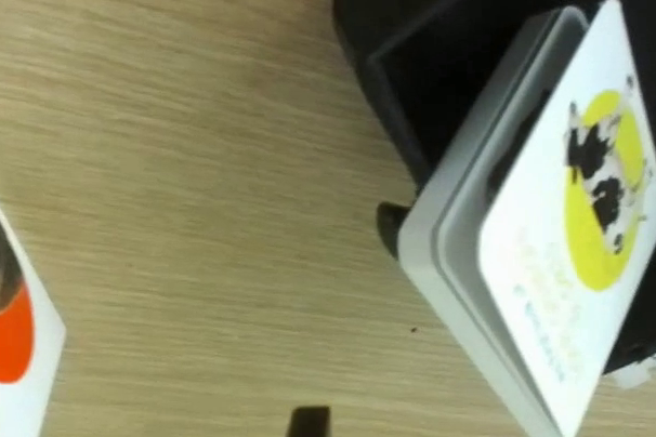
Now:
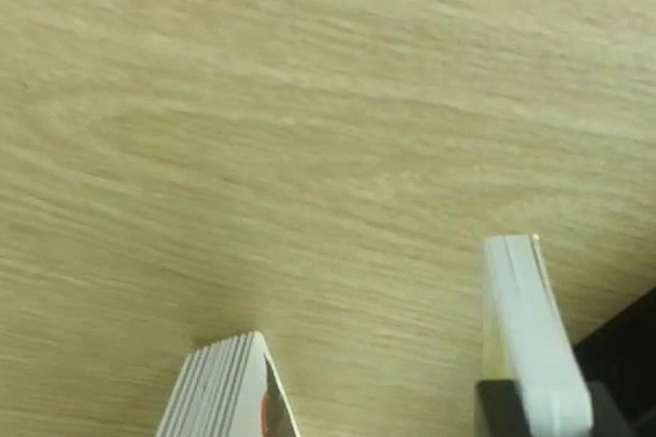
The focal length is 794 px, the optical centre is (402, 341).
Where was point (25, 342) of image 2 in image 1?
out of view
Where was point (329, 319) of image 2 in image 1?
[40, 96]
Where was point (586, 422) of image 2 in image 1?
moved
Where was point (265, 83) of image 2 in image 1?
out of view
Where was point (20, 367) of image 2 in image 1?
out of view
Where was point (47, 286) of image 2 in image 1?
out of view
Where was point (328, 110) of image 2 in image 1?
out of view
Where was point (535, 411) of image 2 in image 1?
moved
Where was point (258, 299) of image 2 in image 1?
out of view
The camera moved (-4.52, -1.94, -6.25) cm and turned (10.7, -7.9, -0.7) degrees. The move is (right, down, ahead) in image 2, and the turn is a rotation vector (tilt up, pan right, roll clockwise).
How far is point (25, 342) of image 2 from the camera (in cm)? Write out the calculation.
Match in image 1: out of view, so can't triangulate
Depth by eye ≈ 32.7 cm
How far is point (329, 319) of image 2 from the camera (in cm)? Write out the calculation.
Match in image 1: (40, 96)
Lens distortion: small
Without the rotation = (40, 96) rotated by (-10.7, 7.9, 0.7) degrees = (178, 256)
Disparity in x = 178 - 329 = -151 px
Pixels from centre = 178 - 402 = -224 px
Depth = (focal length × move right - pixels from centre × move ahead) / disparity = (794 × (-4.52) - (-224) × (-6.25)) / (-151) = (-3588.88 - 1400) / (-151) = -4988.88 / (-151) = 33.0 cm
